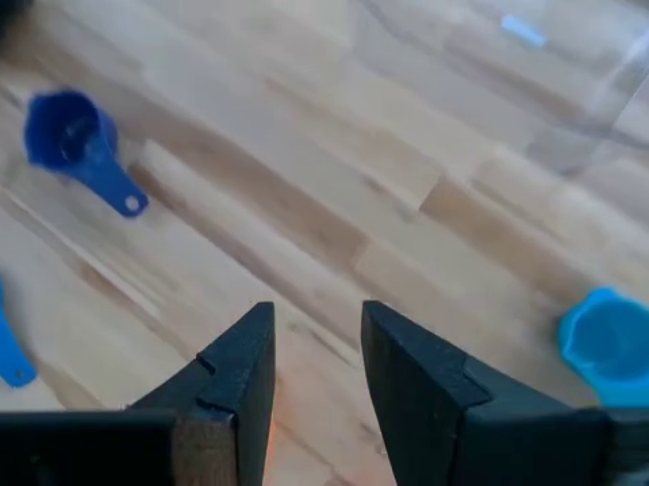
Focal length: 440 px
> how much further forward from the fingertips to the blue cup at pixel column 614, row 342
In millimeters, please.
about 189 millimeters
> Relative to where the hand is now, is the blue cup at pixel column 614, row 342 left or right?
right
